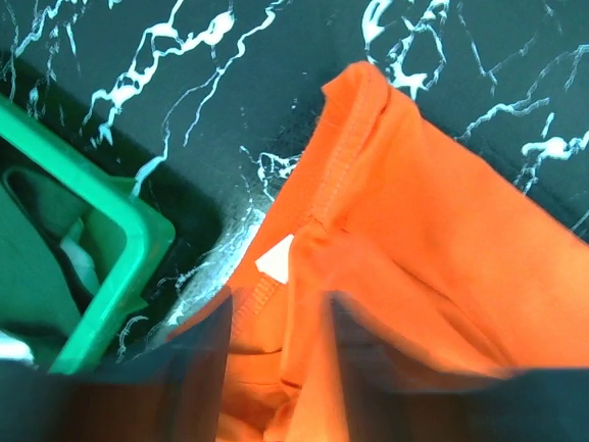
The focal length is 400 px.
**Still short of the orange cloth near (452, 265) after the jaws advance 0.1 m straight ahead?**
No.

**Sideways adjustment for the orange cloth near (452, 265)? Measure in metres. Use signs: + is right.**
+0.095

